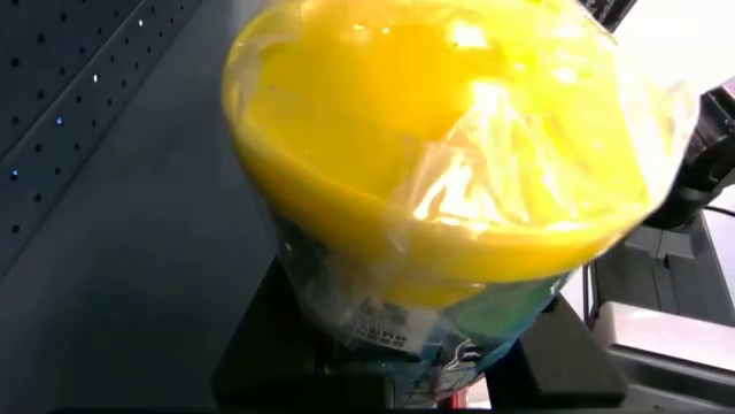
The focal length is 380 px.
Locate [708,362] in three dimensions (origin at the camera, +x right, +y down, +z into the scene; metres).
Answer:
(0.349, 0.150, 0.384)

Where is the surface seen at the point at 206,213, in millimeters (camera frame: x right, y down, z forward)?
(-120, -2, 282)

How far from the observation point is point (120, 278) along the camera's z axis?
0.817ft

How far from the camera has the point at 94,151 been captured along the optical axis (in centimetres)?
30.7

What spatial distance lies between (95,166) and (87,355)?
0.15 meters

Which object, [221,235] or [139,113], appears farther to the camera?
[139,113]

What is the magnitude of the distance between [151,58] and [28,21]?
133mm

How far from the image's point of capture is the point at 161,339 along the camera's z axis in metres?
0.23

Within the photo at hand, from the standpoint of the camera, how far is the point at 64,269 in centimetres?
24.8

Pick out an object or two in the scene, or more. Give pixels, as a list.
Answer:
- yellow lid (447, 137)

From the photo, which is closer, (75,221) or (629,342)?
(75,221)

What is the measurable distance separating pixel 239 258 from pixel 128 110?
0.19 m

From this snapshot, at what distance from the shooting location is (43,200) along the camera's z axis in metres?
0.26

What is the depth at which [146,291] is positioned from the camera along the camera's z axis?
24.6 centimetres

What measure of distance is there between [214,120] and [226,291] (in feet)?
0.55

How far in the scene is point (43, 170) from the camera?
261 millimetres

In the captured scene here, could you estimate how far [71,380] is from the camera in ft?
0.71

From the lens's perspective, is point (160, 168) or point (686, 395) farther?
point (686, 395)
